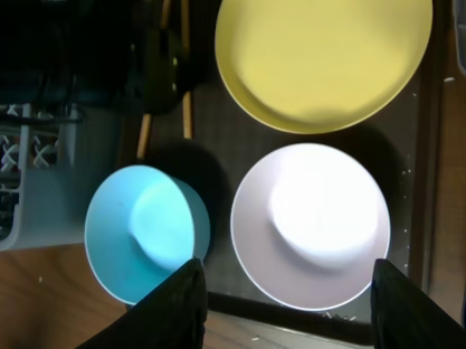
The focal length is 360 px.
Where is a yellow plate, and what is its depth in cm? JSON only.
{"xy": [323, 31], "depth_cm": 31.5}
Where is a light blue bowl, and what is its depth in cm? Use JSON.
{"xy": [146, 232], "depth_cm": 36.4}
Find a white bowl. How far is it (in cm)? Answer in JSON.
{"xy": [311, 243], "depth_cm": 30.4}
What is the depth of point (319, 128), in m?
0.30
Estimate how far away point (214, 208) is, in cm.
34.1
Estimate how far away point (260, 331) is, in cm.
31.7
